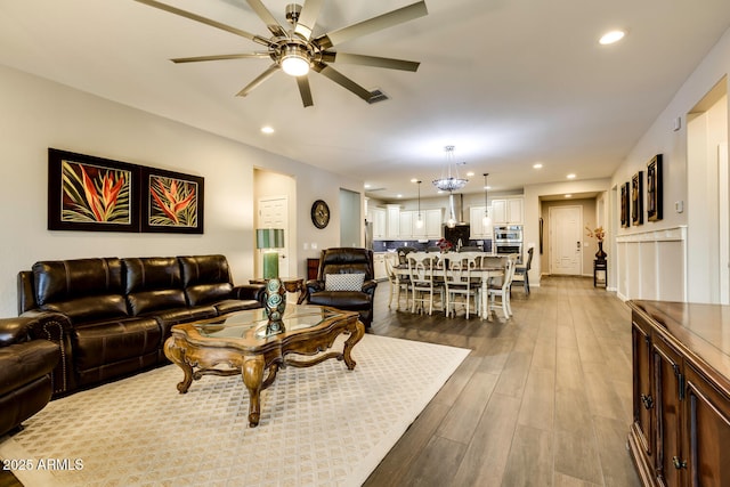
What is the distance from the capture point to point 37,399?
6.33 ft

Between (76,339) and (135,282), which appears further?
(135,282)

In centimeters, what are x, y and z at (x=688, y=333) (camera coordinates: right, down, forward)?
(113, 32, 110)

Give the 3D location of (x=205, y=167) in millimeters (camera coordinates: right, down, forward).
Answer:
(-2176, -1045, 4277)

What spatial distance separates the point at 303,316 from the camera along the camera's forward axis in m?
2.83

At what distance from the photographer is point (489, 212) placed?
29.5ft

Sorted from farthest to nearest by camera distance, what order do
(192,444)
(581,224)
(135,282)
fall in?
(581,224) > (135,282) > (192,444)

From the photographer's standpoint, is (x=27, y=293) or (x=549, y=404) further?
(x=27, y=293)

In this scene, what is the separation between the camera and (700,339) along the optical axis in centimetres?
103

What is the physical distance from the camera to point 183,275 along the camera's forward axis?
3.67m

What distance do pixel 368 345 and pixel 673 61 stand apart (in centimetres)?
383

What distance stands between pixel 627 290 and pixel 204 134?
729 cm

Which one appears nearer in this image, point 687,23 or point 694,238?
point 687,23

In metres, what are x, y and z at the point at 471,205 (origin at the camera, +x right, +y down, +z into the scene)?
(3.25, -1.15, 9.53)

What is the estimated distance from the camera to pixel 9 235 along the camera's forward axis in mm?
2693

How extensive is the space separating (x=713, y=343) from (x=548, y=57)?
96.9 inches

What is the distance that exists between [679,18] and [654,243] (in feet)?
9.67

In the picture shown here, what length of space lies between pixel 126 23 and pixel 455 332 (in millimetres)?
4311

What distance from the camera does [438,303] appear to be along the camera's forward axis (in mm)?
5840

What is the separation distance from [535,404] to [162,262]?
384 cm

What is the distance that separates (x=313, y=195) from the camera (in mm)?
6109

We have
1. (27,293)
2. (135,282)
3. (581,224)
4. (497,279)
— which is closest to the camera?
(27,293)

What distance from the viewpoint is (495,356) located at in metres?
3.17
